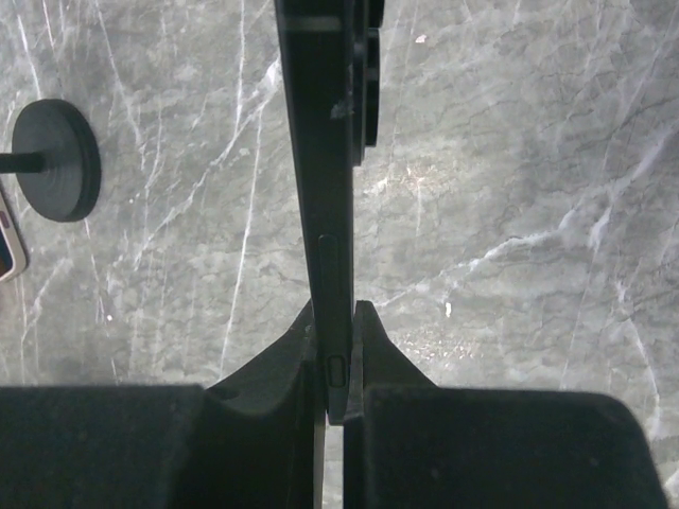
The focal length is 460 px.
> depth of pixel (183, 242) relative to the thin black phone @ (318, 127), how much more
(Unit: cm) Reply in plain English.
Pixel (183, 242) is farther from the camera than the thin black phone @ (318, 127) by 30.5 cm.
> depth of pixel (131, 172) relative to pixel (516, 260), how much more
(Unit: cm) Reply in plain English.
Pixel (131, 172) is farther from the camera than pixel (516, 260) by 14.1 cm.
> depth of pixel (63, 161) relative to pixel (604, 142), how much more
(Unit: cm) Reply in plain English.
Pixel (63, 161) is farther from the camera than pixel (604, 142) by 18.6 cm.
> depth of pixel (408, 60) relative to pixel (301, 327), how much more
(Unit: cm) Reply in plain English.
Pixel (408, 60) is farther from the camera than pixel (301, 327) by 13.9 cm.
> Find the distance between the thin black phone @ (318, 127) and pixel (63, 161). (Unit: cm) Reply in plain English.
Pixel (63, 161) lies at a distance from the thin black phone @ (318, 127) of about 41.1 cm.
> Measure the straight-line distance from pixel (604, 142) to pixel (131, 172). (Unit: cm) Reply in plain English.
A string stretched from pixel (604, 142) to pixel (131, 172) would measure 34.6 cm.
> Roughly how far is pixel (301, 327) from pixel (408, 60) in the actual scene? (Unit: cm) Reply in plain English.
The straight-line distance between pixel (301, 327) and pixel (408, 60) is 19.4 cm.
